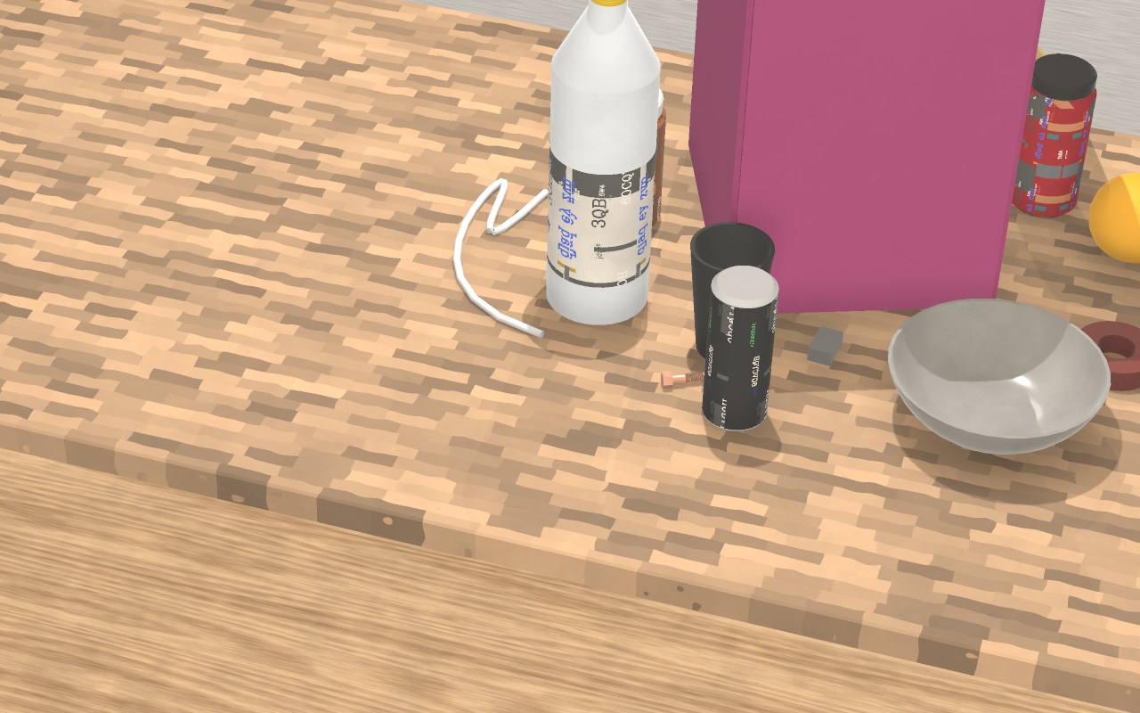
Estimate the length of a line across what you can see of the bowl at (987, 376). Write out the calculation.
Real size ≈ 17.4 cm
Edge pixels: (891, 376), (1110, 376)
Apparent size = 1110 - 891 = 219 px
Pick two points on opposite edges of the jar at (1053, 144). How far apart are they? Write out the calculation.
Real size ≈ 14.9 cm
Edge pixels: (1042, 217), (1069, 54)
Apparent size = √((1069 - 1042)² + (217 - 54)²) = 165 px
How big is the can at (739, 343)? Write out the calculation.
Real size ≈ 13.9 cm
Edge pixels: (733, 431), (746, 265)
Apparent size = √((746 - 733)² + (431 - 265)²) = 167 px
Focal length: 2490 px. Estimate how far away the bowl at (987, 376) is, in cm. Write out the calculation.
Depth = focal length × real size / apparent size = 2490 × 17.4 / 219 = 197.8 cm
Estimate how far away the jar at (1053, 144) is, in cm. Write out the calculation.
Depth = focal length × real size / apparent size = 2490 × 14.9 / 165 = 224.9 cm
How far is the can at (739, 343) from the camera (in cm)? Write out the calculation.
Depth = focal length × real size / apparent size = 2490 × 13.9 / 167 = 207.3 cm
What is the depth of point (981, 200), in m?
2.076
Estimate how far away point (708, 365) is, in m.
1.985
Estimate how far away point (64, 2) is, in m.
2.504
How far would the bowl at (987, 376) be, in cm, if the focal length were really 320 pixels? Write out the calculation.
Depth = focal length × real size / apparent size = 320 × 17.4 / 219 = 25.4 cm
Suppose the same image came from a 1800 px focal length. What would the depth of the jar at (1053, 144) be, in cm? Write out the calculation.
Depth = focal length × real size / apparent size = 1800 × 14.9 / 165 = 162.5 cm
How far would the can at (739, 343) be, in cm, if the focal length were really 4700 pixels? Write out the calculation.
Depth = focal length × real size / apparent size = 4700 × 13.9 / 167 = 391.2 cm
